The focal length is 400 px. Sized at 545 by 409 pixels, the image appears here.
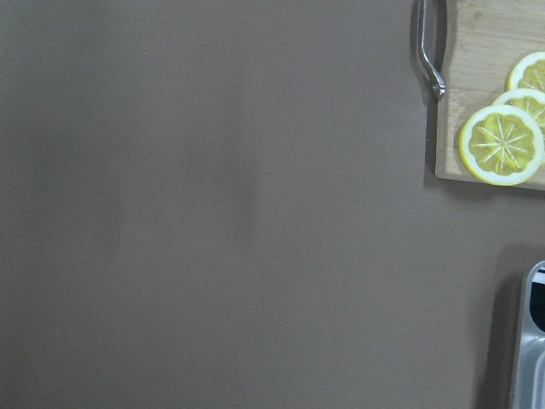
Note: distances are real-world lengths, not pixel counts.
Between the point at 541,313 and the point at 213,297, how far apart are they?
0.225 meters

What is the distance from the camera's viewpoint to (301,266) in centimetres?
28.5

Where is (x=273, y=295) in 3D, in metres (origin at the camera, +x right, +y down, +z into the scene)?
(0.001, 0.063, 0.281)

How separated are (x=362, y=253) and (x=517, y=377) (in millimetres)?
129

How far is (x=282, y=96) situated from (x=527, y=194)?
0.201 m

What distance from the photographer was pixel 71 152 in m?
0.284

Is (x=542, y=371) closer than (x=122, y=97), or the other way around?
(x=542, y=371)

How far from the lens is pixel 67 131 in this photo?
286mm

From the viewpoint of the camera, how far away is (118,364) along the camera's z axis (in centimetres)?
27.0

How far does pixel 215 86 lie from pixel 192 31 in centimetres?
4.7

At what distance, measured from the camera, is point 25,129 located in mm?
284

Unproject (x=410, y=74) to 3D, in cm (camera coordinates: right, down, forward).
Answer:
(10.6, -10.2, 30.7)

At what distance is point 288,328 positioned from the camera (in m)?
0.279

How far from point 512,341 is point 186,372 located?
0.234 metres

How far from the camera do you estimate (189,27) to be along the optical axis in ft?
0.987

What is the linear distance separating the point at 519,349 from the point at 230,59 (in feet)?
0.949

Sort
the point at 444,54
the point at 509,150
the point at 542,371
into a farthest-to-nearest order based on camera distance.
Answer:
the point at 444,54, the point at 509,150, the point at 542,371

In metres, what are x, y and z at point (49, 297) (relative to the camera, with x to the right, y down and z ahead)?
(-0.153, 0.063, 0.272)

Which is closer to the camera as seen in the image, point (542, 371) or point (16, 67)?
point (542, 371)

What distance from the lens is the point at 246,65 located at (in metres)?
0.300

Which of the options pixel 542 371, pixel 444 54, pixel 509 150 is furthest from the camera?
pixel 444 54

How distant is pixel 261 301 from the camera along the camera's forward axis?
0.919 feet
